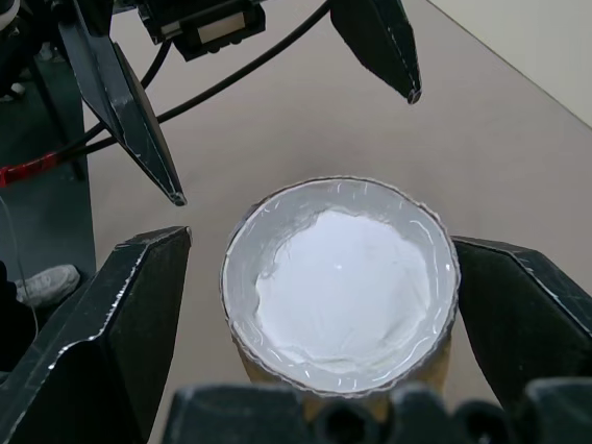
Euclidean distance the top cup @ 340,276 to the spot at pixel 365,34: 9.7 centimeters
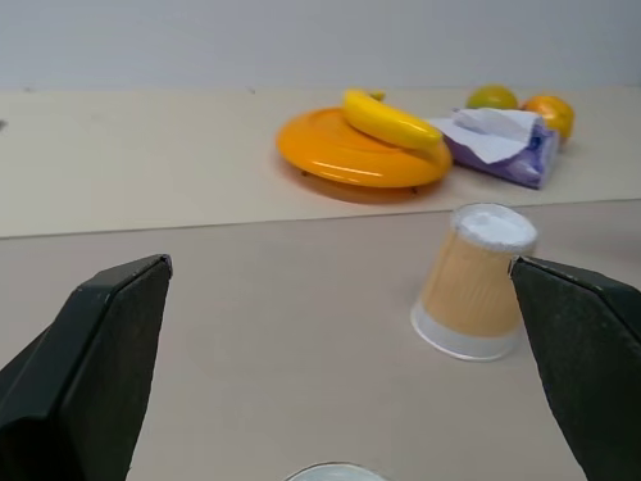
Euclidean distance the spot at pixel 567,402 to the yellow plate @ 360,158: 41.7 centimeters
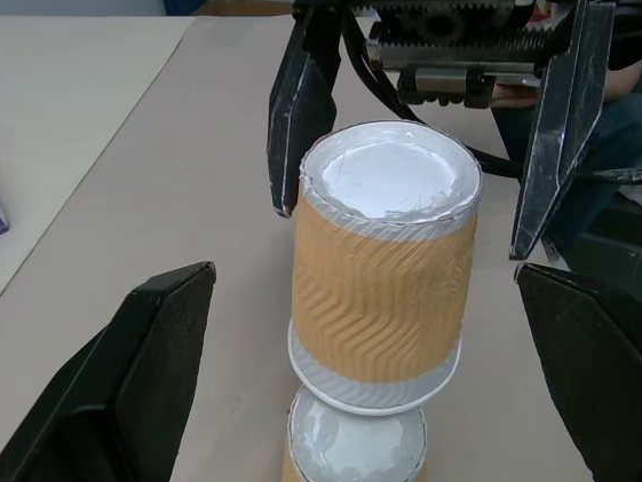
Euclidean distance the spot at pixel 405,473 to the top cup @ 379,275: 8.8 centimeters
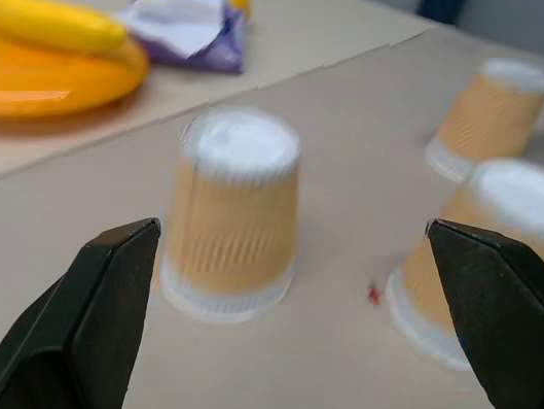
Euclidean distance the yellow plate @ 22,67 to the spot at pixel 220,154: 21.7 centimeters
